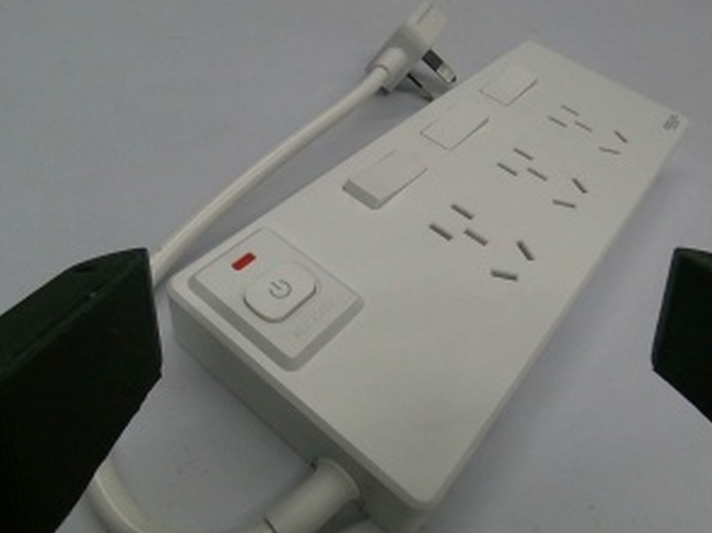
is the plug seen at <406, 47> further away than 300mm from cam nope
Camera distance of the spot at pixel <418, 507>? 112mm, roughly.
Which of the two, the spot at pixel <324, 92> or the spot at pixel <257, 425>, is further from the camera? The spot at pixel <324, 92>, by depth.
